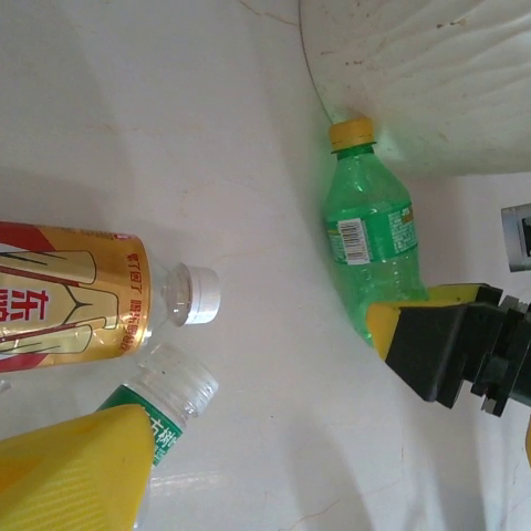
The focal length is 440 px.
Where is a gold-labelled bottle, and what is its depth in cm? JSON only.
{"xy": [54, 299], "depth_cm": 16.3}
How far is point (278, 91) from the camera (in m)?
0.296
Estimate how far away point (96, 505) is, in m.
0.075
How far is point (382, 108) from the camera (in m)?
0.287
